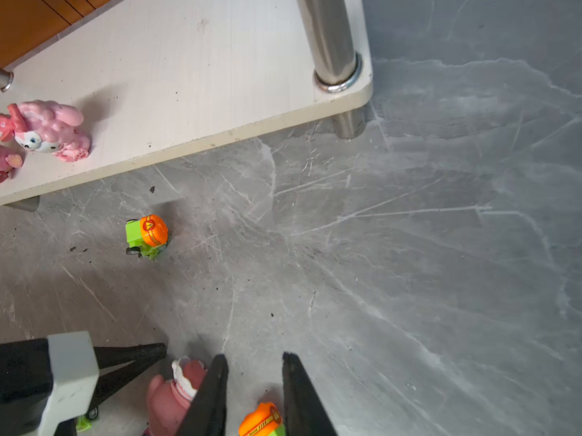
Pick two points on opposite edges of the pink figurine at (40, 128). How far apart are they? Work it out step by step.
Real size ≈ 4.3 cm
Edges: (34, 150), (49, 101)
Apparent size = √((49 − 34)² + (150 − 101)²) = 51 px
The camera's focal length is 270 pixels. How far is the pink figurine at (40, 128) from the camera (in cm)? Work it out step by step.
Distance from the camera = focal length × real size / apparent size = 270 × 4.3 / 51 = 22.8 cm
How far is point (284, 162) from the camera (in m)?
0.252
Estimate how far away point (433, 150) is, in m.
0.203
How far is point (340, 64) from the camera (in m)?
0.161
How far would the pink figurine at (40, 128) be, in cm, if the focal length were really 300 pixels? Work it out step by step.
Distance from the camera = focal length × real size / apparent size = 300 × 4.3 / 51 = 25.3 cm
